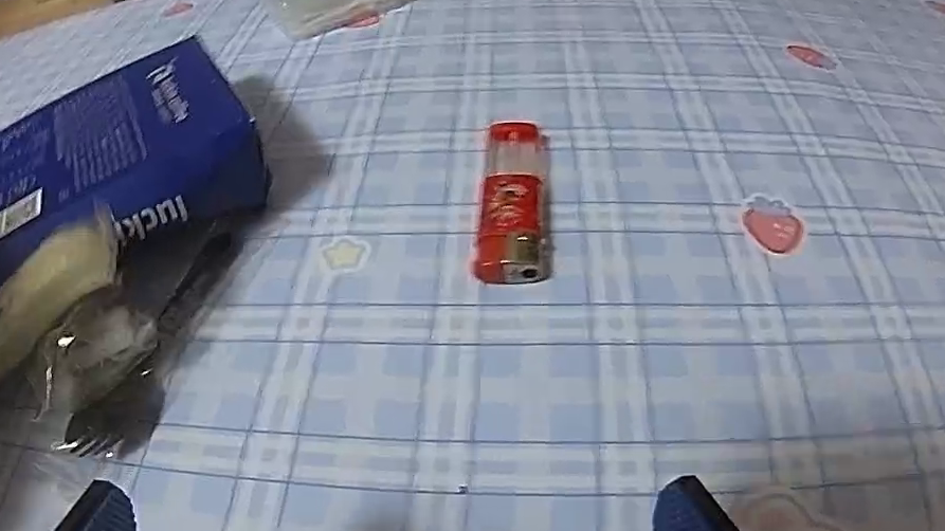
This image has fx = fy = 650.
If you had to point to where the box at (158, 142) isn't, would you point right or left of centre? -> Right.
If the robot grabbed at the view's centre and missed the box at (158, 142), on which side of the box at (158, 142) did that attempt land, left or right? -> Right.
